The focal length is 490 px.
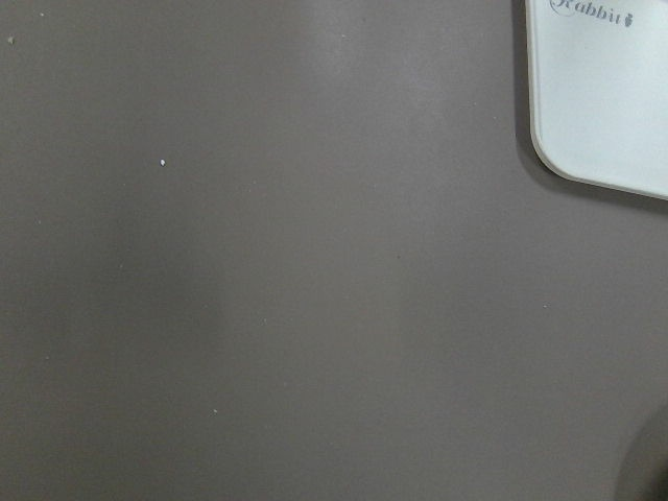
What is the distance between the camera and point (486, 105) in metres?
0.362

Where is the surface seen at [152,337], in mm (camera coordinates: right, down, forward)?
(-98, 46, 263)

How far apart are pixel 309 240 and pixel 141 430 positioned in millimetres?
139

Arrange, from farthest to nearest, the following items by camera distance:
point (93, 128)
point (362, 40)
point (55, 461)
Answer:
point (362, 40), point (93, 128), point (55, 461)

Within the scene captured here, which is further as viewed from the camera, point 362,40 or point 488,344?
point 362,40

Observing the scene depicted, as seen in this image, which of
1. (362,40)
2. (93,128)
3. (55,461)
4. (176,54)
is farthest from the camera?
(362,40)

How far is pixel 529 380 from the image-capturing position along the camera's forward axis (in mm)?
314

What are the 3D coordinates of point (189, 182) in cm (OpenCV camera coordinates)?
(-8.7, -4.3, 29.0)

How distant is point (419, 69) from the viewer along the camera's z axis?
13.94 inches

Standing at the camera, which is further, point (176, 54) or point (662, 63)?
point (662, 63)

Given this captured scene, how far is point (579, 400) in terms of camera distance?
320 mm

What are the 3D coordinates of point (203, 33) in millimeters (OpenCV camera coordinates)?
(-86, -144, 317)

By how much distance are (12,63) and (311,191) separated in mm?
190

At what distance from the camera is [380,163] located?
1.070 ft

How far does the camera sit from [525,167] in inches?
14.03

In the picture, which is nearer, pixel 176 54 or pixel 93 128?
pixel 93 128

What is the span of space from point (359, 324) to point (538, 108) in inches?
8.59

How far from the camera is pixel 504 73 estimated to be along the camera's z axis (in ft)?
1.228

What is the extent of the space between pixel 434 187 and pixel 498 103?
0.303 feet

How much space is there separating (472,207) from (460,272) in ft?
0.160

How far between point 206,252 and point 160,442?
10.4 centimetres

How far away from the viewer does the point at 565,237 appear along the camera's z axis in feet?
1.149

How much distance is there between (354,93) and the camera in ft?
1.098
